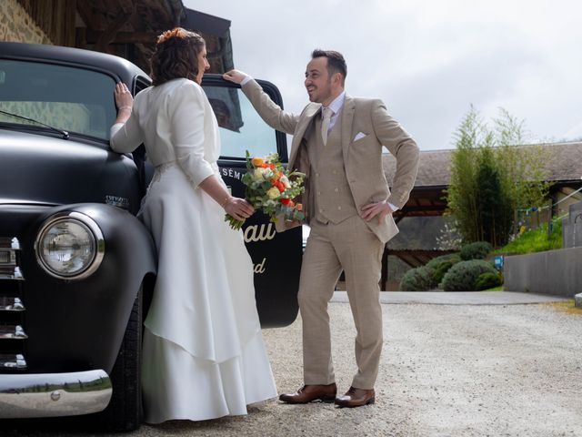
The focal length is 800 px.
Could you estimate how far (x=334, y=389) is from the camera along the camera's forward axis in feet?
13.8

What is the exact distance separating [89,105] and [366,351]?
1851 millimetres

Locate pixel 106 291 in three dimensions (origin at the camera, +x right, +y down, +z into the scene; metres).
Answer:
(-0.64, 0.25, 2.77)

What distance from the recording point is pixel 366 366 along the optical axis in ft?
13.4

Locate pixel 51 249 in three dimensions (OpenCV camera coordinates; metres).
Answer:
(-0.81, 0.11, 2.71)

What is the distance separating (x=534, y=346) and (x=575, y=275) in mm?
6738

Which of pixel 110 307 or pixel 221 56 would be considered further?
pixel 221 56

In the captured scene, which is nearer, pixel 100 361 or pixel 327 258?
pixel 100 361

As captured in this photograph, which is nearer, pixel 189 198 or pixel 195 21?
pixel 189 198

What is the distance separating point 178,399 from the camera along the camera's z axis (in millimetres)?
3230

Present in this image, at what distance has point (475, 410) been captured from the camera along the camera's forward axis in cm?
404

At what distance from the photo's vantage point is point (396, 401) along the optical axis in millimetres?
4270

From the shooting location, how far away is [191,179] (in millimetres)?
3533

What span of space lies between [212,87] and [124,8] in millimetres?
6044

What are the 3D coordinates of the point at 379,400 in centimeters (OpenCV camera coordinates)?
(47, 97, 428)

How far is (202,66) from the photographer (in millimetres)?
3717

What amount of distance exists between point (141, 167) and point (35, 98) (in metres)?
0.60

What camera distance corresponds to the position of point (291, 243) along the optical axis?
14.6 feet

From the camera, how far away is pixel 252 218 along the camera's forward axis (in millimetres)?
4340

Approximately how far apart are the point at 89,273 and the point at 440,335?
554 cm

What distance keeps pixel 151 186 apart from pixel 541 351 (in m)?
4.12

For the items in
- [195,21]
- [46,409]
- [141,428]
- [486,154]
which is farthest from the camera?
[486,154]

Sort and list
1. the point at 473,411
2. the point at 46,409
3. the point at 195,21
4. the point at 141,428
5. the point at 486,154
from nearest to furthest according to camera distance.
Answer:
the point at 46,409
the point at 141,428
the point at 473,411
the point at 195,21
the point at 486,154
